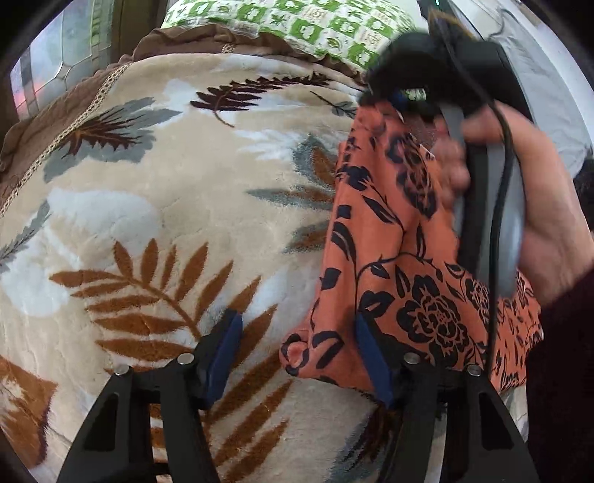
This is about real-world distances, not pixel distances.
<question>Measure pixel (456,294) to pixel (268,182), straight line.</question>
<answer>19 centimeters</answer>
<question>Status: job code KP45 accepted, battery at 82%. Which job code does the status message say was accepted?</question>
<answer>The accepted job code is KP45.</answer>
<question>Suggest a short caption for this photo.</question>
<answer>Handling floral fabric on a bed</answer>
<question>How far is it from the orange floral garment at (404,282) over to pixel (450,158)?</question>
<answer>9 centimeters</answer>
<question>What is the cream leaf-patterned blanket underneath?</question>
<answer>An orange cloth with black flowers</answer>
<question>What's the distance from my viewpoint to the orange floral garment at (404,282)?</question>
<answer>14 centimeters</answer>
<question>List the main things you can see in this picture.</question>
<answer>Patterned cloths, a hand, black and grey devices, gripper fingers, a cable</answer>
